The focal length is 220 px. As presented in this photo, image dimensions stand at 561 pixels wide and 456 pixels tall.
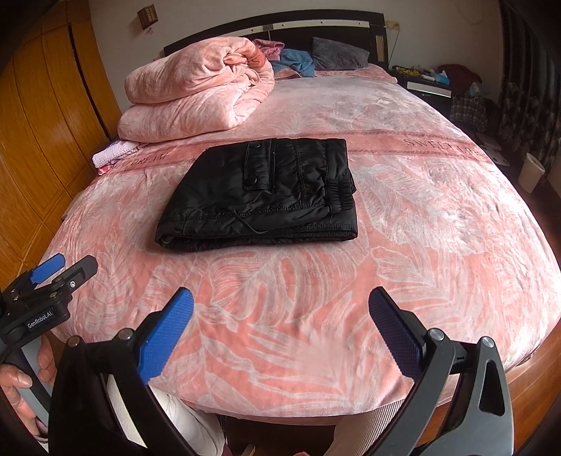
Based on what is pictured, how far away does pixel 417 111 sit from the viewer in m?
0.646

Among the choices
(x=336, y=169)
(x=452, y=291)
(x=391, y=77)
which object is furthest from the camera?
(x=391, y=77)

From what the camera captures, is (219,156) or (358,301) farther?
(219,156)

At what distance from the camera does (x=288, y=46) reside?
1.267m

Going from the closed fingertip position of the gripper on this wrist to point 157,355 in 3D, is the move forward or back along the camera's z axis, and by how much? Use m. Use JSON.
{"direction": "back", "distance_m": 0.063}

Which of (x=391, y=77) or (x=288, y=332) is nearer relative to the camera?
(x=288, y=332)

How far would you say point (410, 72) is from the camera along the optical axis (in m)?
1.137

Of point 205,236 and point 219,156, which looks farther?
point 219,156

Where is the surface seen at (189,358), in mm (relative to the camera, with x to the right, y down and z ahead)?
(-122, 165, 227)

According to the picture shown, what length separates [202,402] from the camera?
0.188 m

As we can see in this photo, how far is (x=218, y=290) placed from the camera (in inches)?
11.54

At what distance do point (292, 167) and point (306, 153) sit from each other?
0.125ft

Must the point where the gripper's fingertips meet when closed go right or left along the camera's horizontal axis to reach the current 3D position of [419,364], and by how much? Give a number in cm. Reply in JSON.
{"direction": "right", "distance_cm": 4.9}

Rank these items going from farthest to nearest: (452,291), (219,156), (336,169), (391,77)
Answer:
(391,77), (219,156), (336,169), (452,291)

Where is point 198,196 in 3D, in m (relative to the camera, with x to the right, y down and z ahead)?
(-0.140, -0.058, 0.334)

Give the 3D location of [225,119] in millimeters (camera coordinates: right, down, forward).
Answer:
(-202, -395, 664)

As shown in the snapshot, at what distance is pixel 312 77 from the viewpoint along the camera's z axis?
3.804 ft

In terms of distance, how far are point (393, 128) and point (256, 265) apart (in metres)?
0.563

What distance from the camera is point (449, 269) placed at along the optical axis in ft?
0.805

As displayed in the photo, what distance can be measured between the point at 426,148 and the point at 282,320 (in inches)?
21.65

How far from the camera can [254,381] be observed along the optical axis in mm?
202

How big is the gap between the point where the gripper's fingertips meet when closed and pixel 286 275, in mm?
169

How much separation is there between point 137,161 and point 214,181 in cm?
61.6

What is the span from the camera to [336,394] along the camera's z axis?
0.179 m

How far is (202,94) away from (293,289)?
0.746 meters

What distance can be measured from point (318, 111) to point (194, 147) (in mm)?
448

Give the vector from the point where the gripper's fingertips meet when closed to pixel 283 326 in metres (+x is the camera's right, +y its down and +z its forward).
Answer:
(0.000, 0.079, 0.118)
